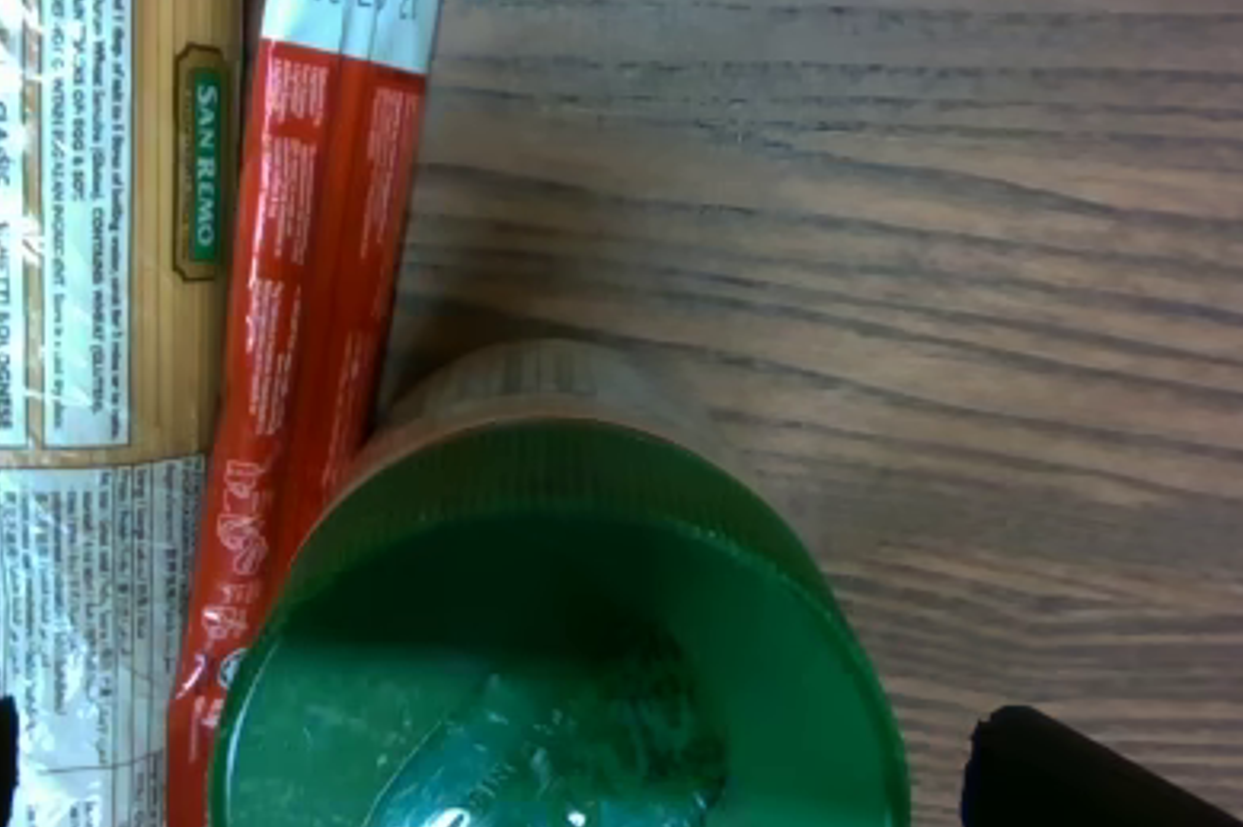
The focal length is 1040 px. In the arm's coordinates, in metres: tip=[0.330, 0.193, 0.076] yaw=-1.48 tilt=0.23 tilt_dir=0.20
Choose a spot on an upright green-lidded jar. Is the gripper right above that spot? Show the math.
Upright green-lidded jar: at (560, 668)
Spot straight below the gripper: (483, 755)
Error right in the picture ~ 0.007 m
Error up in the picture ~ 0.008 m
Picture right, in the arm's axes = (cos(yaw), sin(yaw)) = (cos(-1.48), sin(-1.48)) = (0.091, -0.996)
Picture up, in the arm's axes = (-sin(yaw), cos(yaw)) = (0.996, 0.091)
Move = error right * picture right + error up * picture up = 0.007 * (0.091, -0.996) + 0.008 * (0.996, 0.091) = (0.009, -0.006) m
Target = tip + move = (0.330, 0.193) + (0.009, -0.006) = (0.339, 0.187) m
Distance to move = sqrt(0.009**2 + (-0.006)**2) = 0.011 m
Lined up (within 0.02 m)? 0.011 < 0.02, so yes
